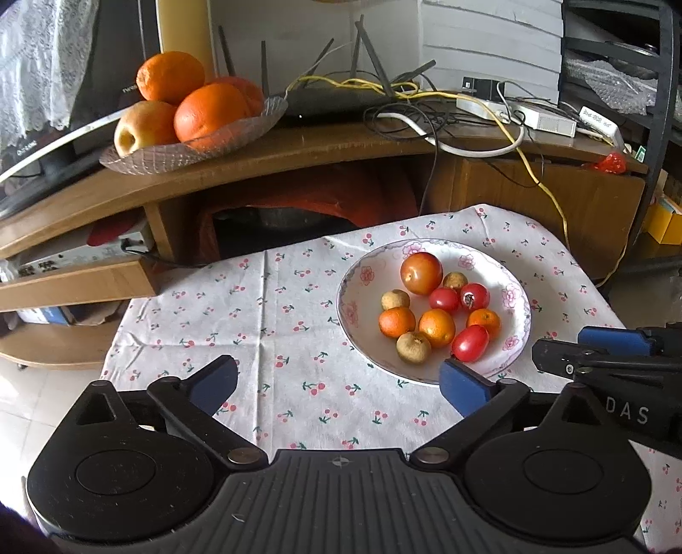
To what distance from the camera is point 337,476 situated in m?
0.054

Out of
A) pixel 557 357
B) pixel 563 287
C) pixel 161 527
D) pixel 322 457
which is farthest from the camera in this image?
pixel 563 287

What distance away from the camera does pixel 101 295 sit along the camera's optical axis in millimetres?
349

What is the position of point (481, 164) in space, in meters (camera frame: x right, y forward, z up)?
(0.185, 0.369, 0.162)

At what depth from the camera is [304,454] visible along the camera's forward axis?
0.198 feet

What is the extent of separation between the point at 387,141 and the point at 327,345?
23.2 cm

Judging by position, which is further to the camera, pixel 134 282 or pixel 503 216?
pixel 503 216

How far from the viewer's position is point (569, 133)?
43.0cm

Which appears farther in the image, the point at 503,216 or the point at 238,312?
the point at 503,216

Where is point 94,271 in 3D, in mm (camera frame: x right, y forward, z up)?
(-321, 325, 21)

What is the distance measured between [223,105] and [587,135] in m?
0.684

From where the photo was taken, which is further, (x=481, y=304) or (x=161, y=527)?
(x=481, y=304)

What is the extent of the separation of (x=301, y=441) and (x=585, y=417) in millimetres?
206

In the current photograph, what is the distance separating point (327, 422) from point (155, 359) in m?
0.190

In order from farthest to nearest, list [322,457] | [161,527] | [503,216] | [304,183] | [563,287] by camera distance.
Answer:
[304,183] → [503,216] → [563,287] → [322,457] → [161,527]

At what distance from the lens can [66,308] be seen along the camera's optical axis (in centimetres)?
48.5

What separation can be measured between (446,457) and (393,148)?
1.127ft

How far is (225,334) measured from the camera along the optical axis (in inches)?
12.18

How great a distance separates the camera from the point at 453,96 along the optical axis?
36.7 centimetres

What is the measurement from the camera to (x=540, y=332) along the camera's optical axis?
276 mm

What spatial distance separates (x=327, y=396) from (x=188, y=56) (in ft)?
1.376

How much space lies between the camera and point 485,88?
44.4 cm

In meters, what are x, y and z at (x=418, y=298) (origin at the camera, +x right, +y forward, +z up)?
(0.079, 0.314, -0.010)
